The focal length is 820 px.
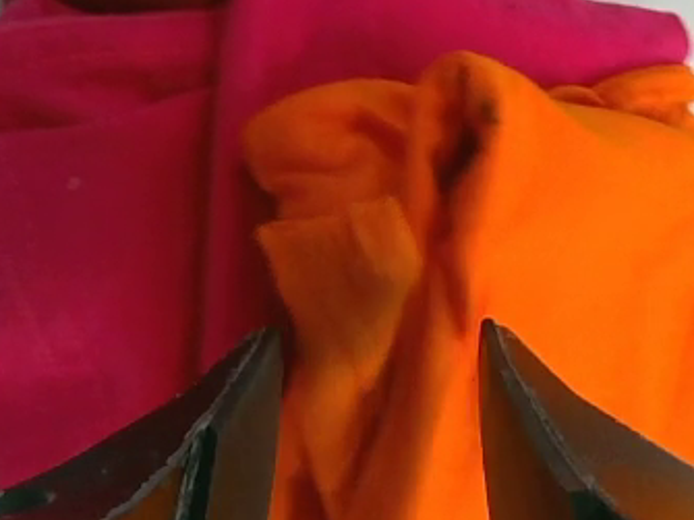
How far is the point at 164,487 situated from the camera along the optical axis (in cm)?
7.6

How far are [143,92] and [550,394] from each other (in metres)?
0.108

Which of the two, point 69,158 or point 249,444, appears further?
point 69,158

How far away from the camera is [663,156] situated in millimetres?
220

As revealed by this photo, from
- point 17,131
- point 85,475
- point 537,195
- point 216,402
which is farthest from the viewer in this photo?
point 537,195

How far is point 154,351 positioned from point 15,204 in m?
0.040

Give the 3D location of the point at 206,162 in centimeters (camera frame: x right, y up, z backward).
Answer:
(-3.0, 2.1, -17.4)

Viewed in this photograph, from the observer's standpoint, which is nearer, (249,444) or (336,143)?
(249,444)

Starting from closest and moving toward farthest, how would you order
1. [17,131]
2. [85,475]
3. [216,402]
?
[85,475]
[216,402]
[17,131]

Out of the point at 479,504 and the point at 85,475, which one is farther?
the point at 479,504

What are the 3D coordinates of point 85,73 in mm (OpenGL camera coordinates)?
(-52, 37, -161)

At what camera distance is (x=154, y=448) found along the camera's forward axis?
8.8cm

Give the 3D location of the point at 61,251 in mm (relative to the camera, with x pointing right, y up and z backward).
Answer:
(-55, 2, -157)

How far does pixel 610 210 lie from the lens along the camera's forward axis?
0.202 meters

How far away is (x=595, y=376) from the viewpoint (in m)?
0.217

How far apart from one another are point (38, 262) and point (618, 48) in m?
0.178

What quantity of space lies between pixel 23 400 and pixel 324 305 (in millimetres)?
61

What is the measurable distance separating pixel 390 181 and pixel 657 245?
108mm

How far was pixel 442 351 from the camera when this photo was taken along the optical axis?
0.153 metres

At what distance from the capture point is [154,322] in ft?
0.552

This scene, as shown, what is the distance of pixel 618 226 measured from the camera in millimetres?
208

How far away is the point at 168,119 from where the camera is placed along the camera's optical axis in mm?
169

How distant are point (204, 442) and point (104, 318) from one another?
0.258 ft
